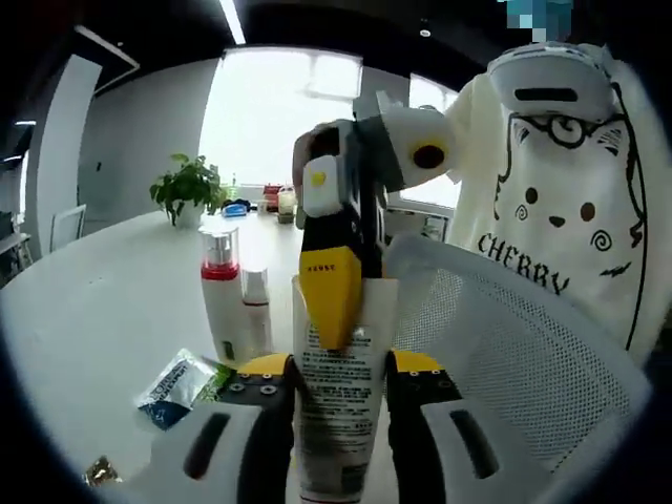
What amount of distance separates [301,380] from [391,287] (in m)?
0.069

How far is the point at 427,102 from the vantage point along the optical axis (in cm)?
229.6

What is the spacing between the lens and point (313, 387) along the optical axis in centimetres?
9.9

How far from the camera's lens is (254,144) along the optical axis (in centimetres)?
215.1

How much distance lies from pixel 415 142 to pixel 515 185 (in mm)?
169

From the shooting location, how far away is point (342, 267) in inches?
3.91

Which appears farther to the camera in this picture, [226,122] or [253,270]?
[226,122]

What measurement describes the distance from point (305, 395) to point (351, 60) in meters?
3.091

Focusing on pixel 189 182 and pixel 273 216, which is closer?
pixel 189 182

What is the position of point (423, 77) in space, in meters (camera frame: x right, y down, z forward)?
(1.111, -2.342, 2.144)

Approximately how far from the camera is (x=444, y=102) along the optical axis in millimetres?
2328

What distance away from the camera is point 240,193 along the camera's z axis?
224.1 centimetres

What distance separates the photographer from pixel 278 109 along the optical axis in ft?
6.820

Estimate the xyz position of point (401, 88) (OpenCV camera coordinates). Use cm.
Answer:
(76.9, -206.3, 218.5)

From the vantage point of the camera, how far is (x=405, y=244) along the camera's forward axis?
34.0 cm

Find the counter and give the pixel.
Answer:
(95,315)

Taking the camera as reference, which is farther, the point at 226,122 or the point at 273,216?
the point at 226,122

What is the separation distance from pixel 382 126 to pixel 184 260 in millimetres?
585

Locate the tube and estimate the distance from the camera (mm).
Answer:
[336, 410], 94 mm
